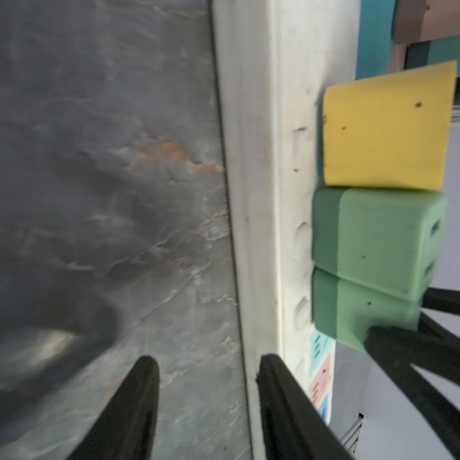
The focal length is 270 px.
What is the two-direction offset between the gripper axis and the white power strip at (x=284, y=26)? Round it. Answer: right: 3 centimeters, up: 10 centimeters
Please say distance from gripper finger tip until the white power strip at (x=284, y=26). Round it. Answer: 12 centimeters
